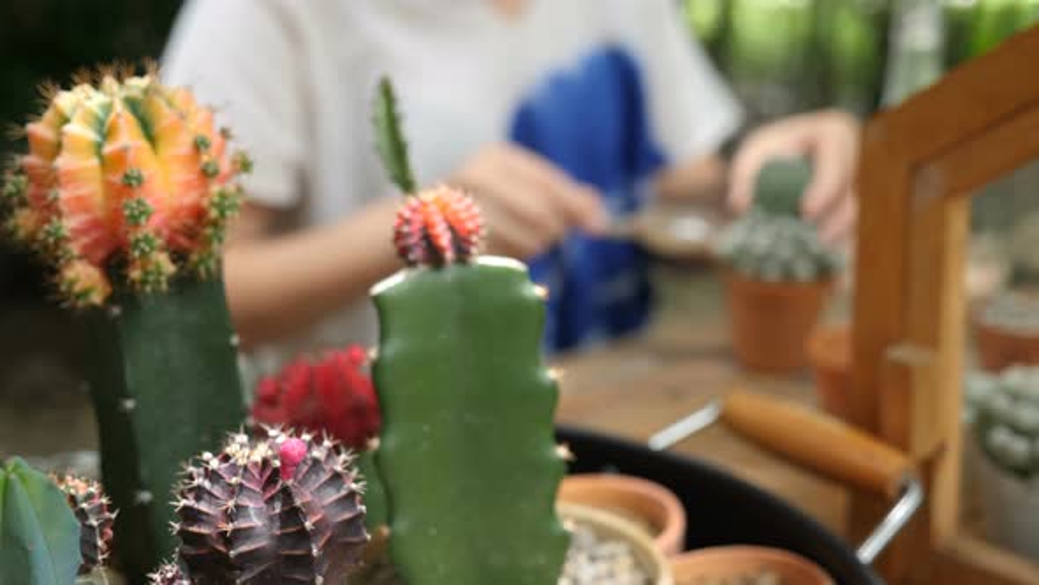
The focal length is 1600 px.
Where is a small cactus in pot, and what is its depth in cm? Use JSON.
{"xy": [775, 272], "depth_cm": 91.8}
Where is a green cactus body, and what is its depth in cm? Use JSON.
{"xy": [161, 402], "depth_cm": 51.8}
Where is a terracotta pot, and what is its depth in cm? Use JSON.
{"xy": [633, 504], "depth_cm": 62.7}
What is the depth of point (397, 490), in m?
0.498
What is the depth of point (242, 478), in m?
0.462
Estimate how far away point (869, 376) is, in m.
0.655
